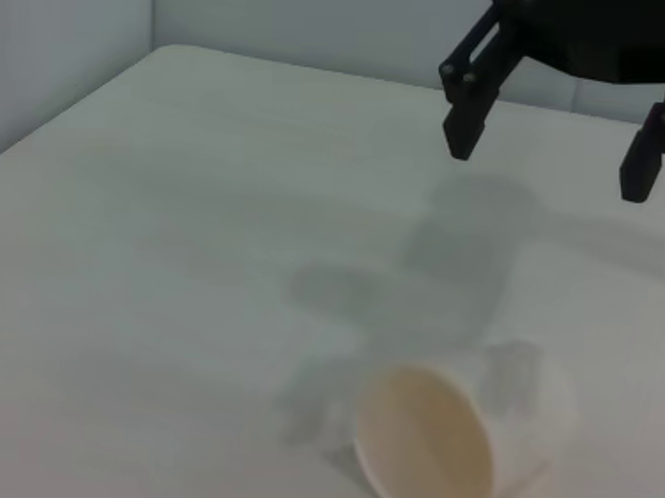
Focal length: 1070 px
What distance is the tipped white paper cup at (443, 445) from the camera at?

48.0cm

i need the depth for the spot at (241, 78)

93.1cm

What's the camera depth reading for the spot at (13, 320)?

55.9cm

